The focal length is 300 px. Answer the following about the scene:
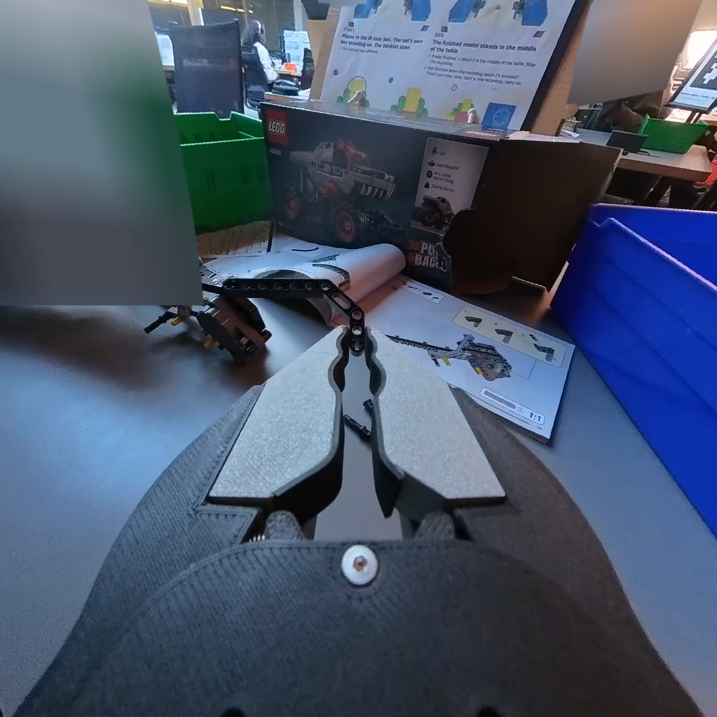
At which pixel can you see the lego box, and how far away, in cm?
[368,174], 31.0 cm

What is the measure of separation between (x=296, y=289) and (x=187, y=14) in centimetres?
661.2

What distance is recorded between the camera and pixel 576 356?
0.275 metres

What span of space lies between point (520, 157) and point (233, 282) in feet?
0.833

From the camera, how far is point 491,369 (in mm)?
254

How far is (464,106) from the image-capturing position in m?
0.363

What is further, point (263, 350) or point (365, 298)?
point (365, 298)

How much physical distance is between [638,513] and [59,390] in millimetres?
388

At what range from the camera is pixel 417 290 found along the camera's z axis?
0.333 m

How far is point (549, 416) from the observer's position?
220 mm

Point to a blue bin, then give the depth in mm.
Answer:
(640, 310), 216 mm

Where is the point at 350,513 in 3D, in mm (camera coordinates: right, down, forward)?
(-5, 87, 169)

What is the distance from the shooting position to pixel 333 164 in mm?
324

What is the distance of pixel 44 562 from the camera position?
14.6 centimetres

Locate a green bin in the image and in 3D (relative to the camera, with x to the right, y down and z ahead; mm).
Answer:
[221,174], at (-171, -229, 376)

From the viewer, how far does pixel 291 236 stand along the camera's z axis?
418mm

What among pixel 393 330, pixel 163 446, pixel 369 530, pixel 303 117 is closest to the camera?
pixel 369 530

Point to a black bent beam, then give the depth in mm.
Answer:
(295, 286), 155 mm

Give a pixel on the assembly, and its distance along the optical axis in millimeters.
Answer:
[232, 328], 215 millimeters

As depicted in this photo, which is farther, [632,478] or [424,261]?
[424,261]

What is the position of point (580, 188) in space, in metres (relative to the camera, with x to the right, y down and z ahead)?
(0.199, -0.153, 0.269)

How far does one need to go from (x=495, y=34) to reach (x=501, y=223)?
0.236 m
